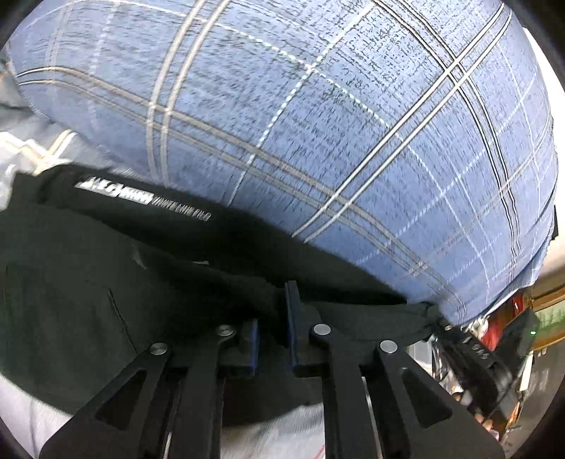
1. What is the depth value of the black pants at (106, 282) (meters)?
0.107 meters.
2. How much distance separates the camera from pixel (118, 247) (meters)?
0.118 meters.
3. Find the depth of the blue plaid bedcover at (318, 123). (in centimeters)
13.3 centimeters.
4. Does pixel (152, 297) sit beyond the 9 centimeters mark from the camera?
Yes.
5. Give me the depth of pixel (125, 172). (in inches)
7.1 inches.
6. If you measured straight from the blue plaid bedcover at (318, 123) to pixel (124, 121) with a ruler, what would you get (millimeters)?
157 millimeters.
